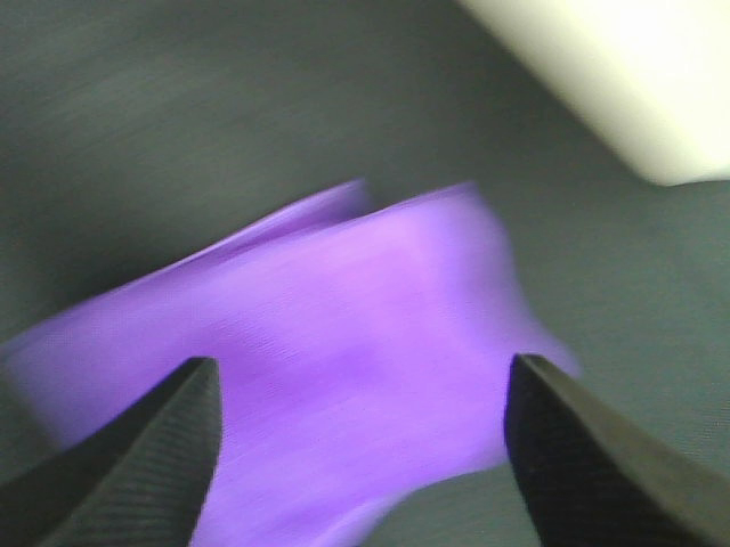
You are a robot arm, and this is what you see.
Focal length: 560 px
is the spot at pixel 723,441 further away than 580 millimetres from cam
no
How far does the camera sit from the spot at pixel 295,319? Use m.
approx. 0.248 metres
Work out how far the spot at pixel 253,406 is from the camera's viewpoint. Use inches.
approx. 9.1 inches
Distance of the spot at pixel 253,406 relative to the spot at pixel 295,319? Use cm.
approx. 4.0 centimetres
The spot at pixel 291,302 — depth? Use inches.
approx. 9.8 inches
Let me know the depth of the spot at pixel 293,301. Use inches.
approx. 9.8 inches
